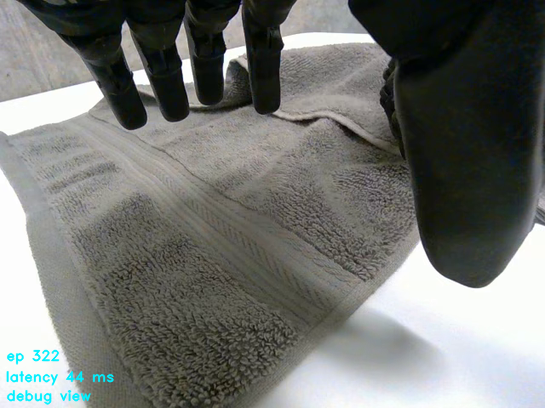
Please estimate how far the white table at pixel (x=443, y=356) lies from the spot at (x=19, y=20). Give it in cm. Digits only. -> 72.9
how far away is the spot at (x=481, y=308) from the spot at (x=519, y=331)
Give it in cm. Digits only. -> 1.3
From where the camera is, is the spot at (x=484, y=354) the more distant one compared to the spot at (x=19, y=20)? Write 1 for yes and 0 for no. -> 0
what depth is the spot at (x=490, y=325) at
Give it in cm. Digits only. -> 12.5
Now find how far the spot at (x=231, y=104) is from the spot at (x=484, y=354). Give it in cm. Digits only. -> 28.8
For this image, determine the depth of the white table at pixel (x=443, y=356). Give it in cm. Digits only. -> 11.7
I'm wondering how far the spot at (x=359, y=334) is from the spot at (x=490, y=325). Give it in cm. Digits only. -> 4.9
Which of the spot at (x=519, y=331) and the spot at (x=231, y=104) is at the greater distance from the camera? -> spot at (x=231, y=104)
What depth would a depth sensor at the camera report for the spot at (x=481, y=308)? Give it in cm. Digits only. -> 13.1
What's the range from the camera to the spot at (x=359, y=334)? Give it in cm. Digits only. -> 12.6
